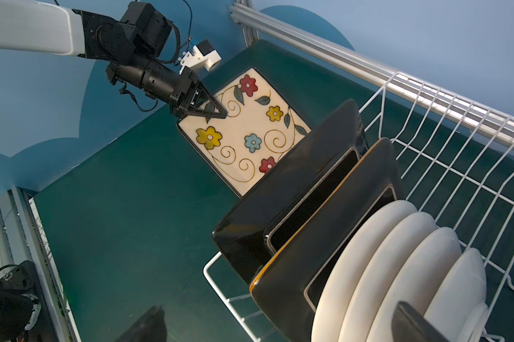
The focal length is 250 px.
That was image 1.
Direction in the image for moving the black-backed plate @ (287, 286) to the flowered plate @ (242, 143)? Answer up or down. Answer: Up
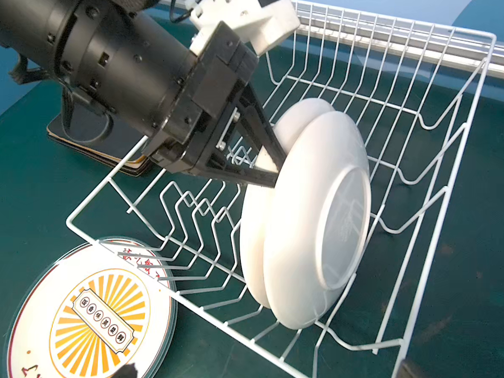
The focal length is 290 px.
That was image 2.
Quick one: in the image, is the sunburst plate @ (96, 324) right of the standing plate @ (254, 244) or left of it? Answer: Left
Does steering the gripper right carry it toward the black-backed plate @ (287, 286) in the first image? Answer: Yes
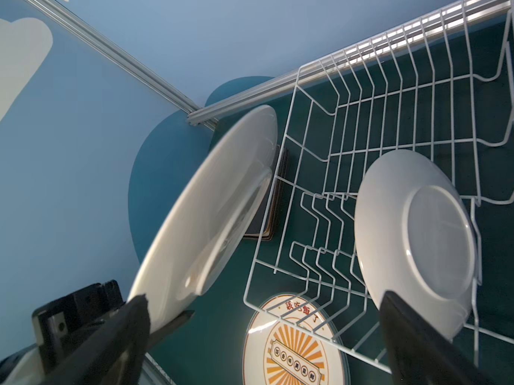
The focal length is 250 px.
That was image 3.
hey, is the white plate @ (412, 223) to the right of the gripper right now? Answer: Yes
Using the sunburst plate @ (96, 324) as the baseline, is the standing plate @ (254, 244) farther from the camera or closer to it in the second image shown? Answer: Closer
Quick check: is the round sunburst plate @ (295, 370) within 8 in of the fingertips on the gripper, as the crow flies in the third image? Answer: No
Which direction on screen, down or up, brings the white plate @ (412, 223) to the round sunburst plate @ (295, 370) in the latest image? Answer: Down
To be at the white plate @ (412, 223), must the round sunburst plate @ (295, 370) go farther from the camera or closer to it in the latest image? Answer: Closer
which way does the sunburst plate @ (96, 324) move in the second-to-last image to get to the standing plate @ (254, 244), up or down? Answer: Up
